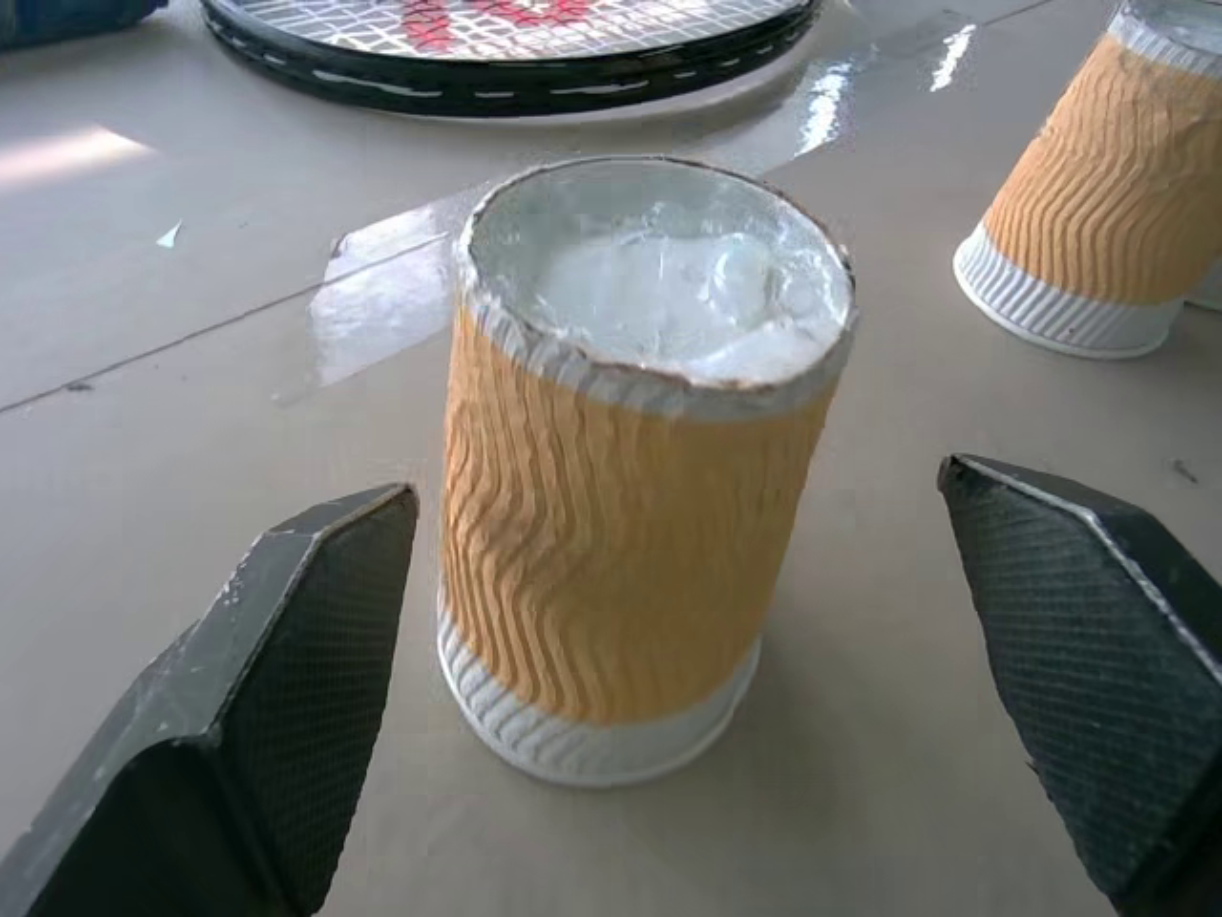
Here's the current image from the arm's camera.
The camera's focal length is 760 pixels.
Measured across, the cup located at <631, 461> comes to 5.2 cm.
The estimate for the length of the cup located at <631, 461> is 10.0 cm.
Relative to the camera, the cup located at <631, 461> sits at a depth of 9.1 cm.
